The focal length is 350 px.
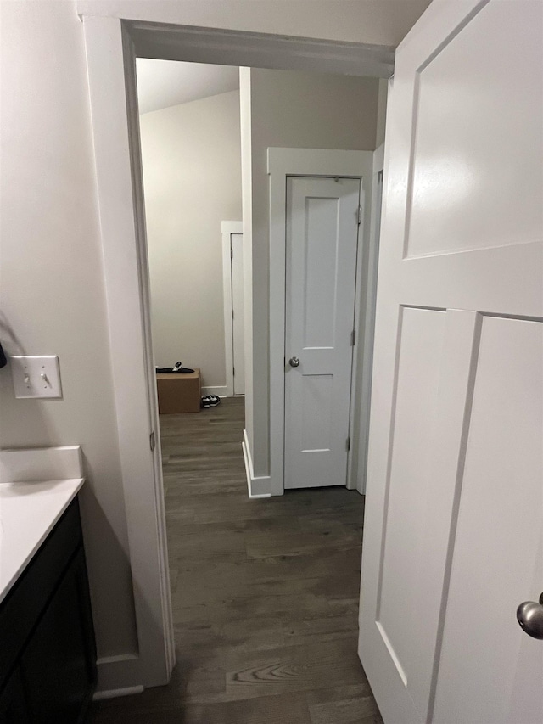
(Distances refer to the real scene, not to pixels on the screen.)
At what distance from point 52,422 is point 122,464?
24cm

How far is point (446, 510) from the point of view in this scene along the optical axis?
0.79 meters

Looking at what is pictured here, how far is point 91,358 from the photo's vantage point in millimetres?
1026

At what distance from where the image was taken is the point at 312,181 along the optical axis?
2043mm

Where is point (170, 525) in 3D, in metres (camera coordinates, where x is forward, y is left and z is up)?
(2.13, 0.61, -0.99)

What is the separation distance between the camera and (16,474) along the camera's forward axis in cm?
104

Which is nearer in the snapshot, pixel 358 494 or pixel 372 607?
pixel 372 607

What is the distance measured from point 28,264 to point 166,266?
11.3 feet

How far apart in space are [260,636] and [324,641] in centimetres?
27

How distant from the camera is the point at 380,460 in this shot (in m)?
1.13

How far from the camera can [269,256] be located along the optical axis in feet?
6.88

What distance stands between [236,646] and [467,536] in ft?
3.90

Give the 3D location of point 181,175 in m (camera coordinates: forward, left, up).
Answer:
(4.04, 1.04, 2.14)

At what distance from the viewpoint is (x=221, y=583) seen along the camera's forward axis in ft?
5.68

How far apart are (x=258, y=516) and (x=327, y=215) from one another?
1902mm

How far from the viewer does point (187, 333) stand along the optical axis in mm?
4438

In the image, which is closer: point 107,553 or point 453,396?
point 453,396

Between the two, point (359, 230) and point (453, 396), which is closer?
point (453, 396)

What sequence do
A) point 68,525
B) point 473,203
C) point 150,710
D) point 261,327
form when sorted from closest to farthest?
point 473,203 < point 68,525 < point 150,710 < point 261,327

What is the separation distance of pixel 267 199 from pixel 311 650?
2.19m

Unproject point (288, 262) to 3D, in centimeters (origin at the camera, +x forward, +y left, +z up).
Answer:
(212, -10, 60)

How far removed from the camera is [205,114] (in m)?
3.93

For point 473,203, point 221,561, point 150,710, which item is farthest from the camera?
point 221,561
